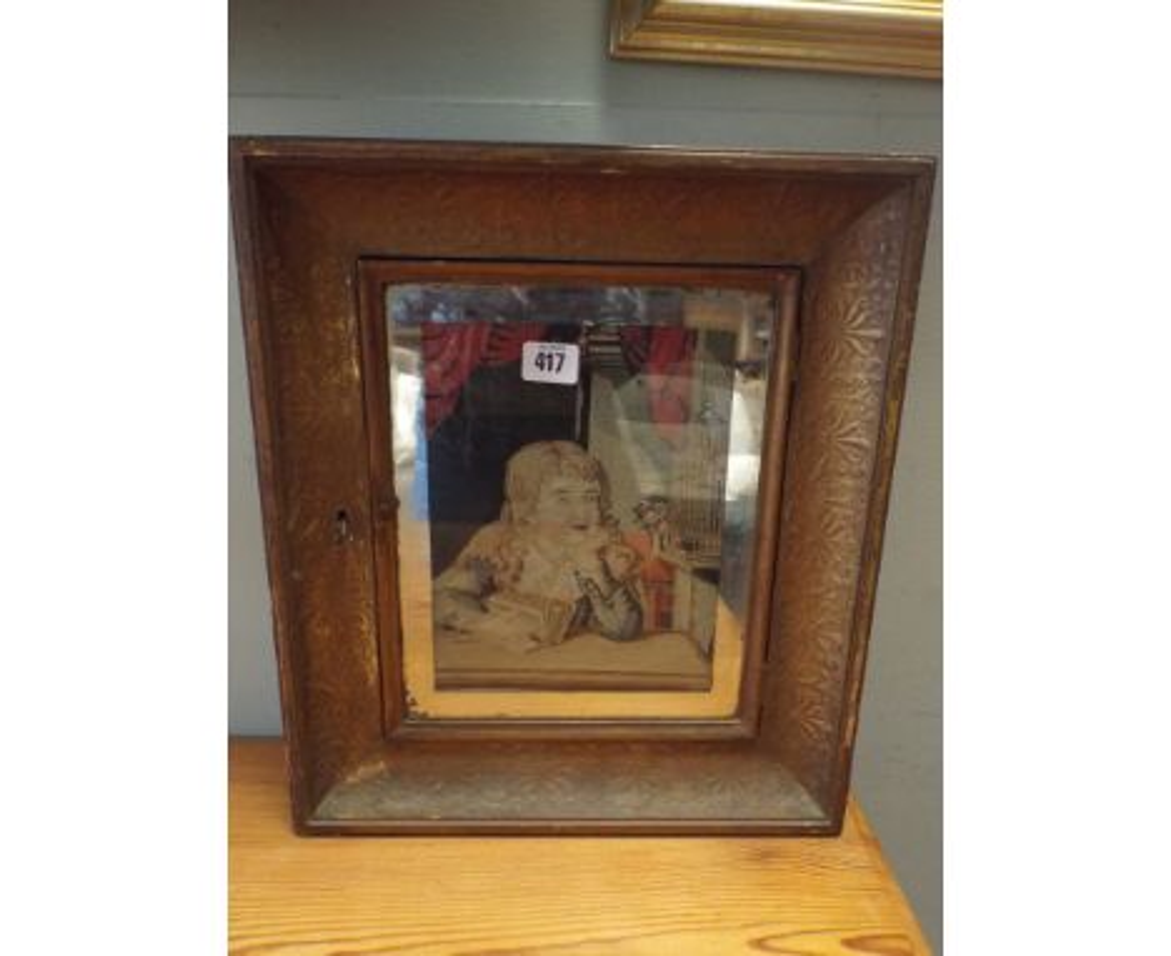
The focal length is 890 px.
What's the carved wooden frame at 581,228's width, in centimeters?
36.8 centimeters.
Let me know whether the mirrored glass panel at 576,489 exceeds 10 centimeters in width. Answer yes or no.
Yes.
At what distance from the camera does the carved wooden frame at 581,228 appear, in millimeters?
513 millimeters.
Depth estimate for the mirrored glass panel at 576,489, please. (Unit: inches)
22.5 inches.
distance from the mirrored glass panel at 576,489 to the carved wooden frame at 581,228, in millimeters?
161 millimeters.
